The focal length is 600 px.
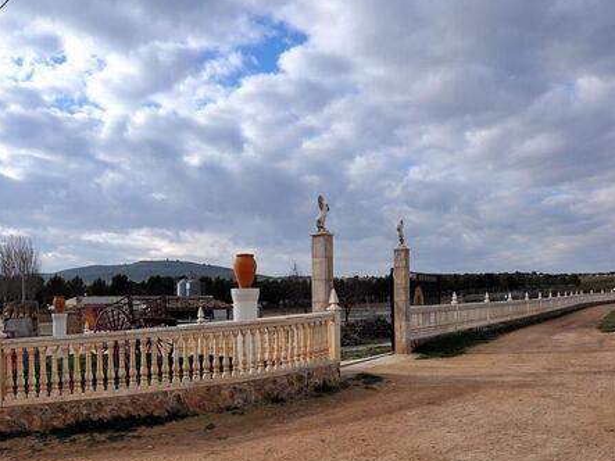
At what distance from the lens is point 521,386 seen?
372 inches

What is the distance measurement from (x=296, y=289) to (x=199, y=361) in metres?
44.6

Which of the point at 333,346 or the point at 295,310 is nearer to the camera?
the point at 333,346

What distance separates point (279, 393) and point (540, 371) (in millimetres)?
5299

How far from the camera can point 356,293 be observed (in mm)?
48291

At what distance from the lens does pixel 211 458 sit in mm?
6008

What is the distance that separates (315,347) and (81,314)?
1532cm

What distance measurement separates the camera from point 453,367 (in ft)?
40.6

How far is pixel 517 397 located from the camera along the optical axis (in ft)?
27.7

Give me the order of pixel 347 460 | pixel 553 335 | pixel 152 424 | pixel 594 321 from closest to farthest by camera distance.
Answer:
pixel 347 460 → pixel 152 424 → pixel 553 335 → pixel 594 321

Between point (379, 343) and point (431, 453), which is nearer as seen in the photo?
point (431, 453)

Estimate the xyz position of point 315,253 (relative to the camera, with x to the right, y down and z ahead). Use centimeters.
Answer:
(16, 55, 1313)

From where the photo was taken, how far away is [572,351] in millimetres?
15134

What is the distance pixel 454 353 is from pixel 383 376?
458cm

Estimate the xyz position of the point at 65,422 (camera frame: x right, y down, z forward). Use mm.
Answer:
(-3103, 2474, 7259)

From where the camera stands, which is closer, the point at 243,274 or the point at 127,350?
the point at 127,350

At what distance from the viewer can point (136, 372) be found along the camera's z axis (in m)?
7.96

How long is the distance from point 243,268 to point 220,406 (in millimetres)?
2808

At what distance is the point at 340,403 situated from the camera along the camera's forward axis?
887 cm

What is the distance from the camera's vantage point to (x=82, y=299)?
2848 cm

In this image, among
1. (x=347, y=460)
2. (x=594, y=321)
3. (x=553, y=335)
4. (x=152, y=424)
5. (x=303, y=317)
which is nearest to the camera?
(x=347, y=460)

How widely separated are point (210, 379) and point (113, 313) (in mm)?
10096

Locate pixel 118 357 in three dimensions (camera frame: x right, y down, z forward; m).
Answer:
(-2.57, 1.74, 7.83)
